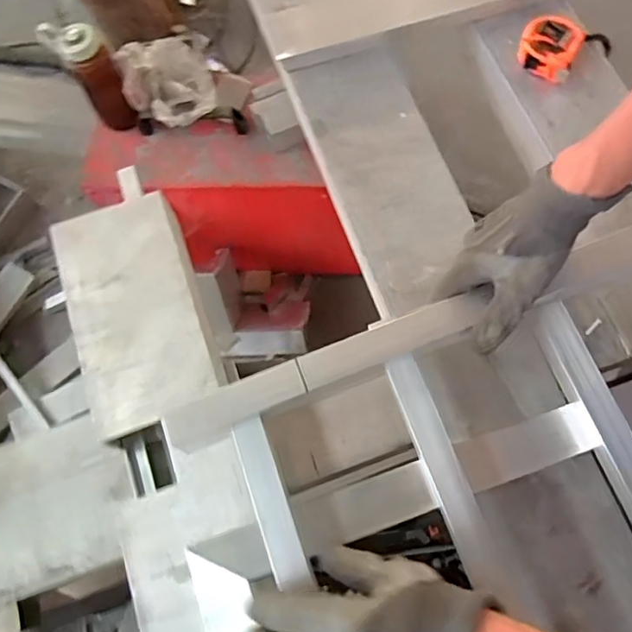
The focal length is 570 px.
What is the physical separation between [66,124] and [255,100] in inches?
22.28

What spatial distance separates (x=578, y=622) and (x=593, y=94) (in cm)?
54.0

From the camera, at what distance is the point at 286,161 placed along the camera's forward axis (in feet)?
3.427

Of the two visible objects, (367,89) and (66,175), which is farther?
(66,175)

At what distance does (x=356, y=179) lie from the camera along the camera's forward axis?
615 mm

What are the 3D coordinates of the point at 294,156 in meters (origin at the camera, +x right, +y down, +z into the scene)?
(-0.033, -0.282, 1.036)

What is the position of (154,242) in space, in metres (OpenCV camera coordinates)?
(-0.166, -0.076, 0.618)

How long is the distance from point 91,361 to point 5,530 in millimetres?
184

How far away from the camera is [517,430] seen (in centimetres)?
46.2

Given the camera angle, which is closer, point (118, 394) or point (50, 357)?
point (118, 394)

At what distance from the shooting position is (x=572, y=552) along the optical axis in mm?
457

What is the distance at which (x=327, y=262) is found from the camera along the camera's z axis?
4.599 ft

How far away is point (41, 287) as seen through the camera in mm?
1391

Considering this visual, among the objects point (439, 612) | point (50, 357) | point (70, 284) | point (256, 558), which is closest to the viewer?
point (439, 612)

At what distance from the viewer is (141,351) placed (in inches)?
22.35

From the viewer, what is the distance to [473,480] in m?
0.459

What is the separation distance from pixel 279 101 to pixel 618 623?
0.910 metres

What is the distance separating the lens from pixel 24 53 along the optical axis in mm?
1659

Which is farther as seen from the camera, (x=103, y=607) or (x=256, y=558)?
(x=103, y=607)

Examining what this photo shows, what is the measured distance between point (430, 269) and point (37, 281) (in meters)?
1.119

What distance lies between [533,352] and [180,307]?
341 mm

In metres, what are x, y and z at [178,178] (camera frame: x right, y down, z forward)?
(-0.243, -0.246, 1.066)

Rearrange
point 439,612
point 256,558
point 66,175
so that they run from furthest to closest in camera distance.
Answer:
point 66,175, point 256,558, point 439,612
